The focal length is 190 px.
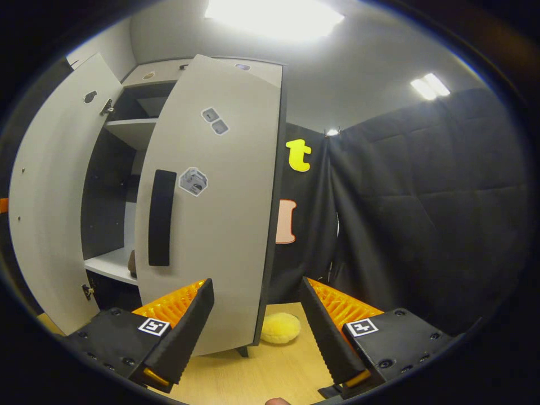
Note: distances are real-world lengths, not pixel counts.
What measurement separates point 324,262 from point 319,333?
3.834 ft

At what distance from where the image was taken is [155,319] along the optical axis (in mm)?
60

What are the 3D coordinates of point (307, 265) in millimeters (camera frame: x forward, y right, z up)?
(1186, 271, -501)

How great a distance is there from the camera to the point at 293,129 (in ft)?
4.276

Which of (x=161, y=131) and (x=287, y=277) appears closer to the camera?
(x=161, y=131)

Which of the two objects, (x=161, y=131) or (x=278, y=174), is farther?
(x=278, y=174)

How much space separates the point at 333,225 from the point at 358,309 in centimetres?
116.1

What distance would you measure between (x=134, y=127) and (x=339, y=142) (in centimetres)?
130.7

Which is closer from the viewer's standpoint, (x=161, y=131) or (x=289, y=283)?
(x=161, y=131)

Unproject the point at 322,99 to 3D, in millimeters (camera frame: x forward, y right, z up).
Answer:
(1165, 431, 921)

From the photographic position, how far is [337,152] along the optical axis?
1.253 meters

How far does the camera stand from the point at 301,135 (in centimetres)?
131.5

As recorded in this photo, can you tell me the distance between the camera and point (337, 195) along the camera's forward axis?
1.198m

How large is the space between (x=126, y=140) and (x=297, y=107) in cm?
125.9

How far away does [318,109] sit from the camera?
1.252 m

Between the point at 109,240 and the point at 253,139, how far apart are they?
2.038 ft

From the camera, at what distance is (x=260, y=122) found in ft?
1.197

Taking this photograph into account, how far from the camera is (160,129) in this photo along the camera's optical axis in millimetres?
242

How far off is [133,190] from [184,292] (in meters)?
0.691

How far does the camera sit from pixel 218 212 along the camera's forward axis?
0.996 feet

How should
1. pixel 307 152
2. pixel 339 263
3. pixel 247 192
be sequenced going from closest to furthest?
1. pixel 247 192
2. pixel 339 263
3. pixel 307 152

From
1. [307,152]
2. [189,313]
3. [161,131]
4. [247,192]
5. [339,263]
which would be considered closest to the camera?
[189,313]

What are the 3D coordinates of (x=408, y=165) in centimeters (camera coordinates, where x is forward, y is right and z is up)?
(72.0, 73.5, 22.3)
